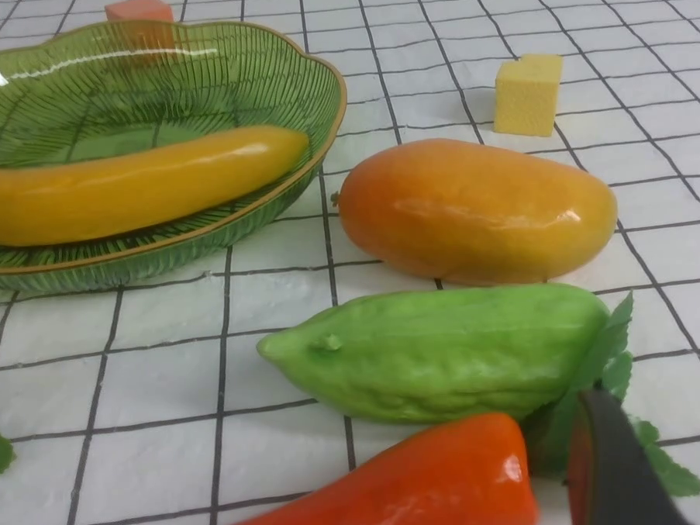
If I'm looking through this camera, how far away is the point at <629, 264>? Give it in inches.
13.0 in
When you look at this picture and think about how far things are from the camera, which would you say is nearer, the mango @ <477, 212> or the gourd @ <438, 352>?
the gourd
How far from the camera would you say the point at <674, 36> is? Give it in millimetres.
513 mm
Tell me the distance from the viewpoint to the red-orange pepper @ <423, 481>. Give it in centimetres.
21.3 cm
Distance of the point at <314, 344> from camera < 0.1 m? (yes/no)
no
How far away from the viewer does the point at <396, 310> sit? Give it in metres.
0.250 m
